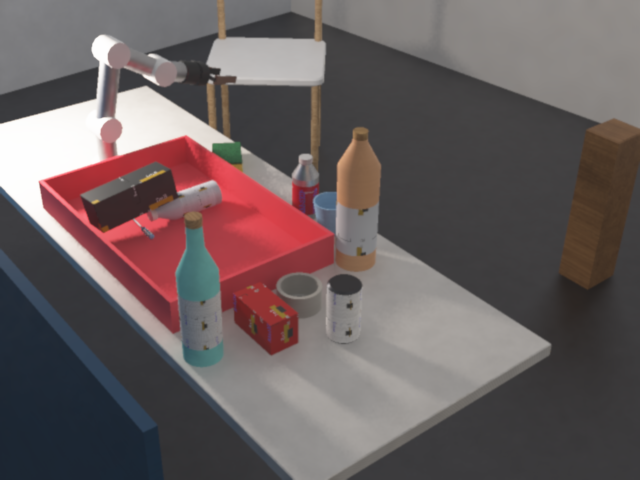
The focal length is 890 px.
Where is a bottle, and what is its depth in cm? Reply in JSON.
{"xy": [189, 202], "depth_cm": 204.4}
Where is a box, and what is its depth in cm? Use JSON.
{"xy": [129, 196], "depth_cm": 194.2}
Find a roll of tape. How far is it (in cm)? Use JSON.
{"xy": [301, 287], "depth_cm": 181.9}
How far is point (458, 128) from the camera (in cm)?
392.2
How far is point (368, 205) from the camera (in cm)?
181.6
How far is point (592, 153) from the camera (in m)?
2.70
